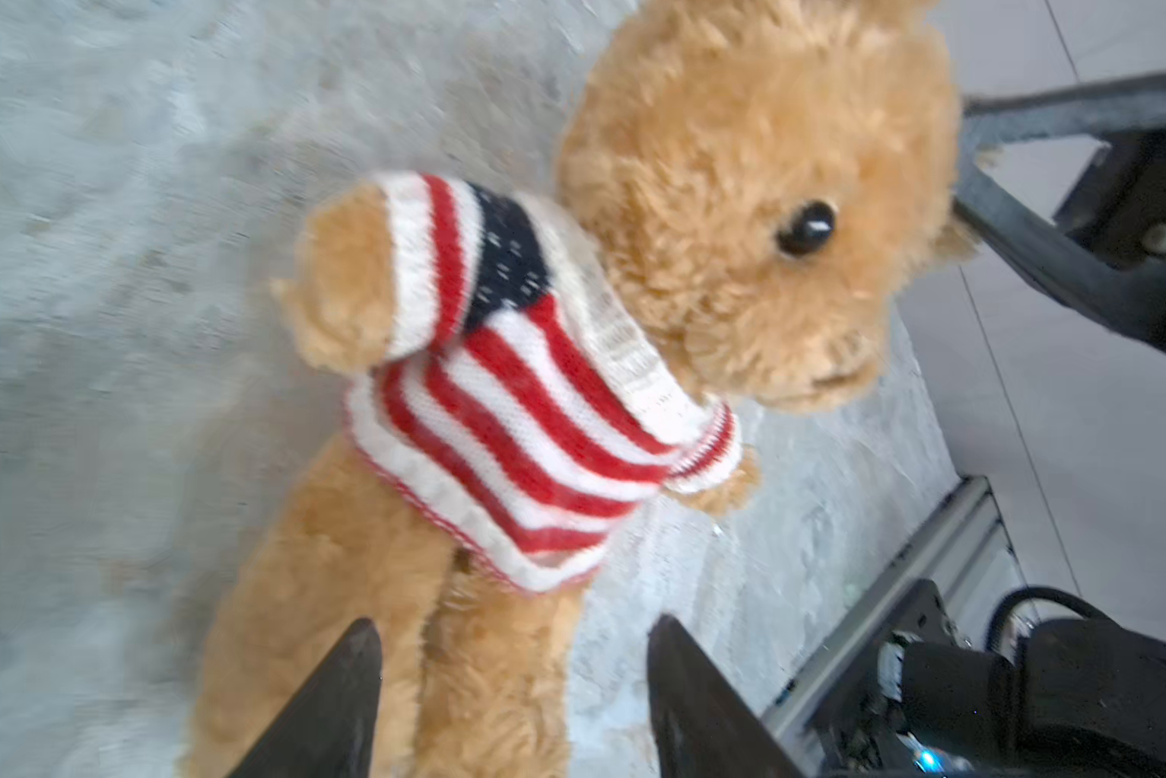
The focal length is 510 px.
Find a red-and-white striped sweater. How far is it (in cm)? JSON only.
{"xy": [519, 434], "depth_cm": 13.2}
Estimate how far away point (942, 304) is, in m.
0.575
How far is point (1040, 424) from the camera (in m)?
0.532
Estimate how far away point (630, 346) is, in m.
0.136
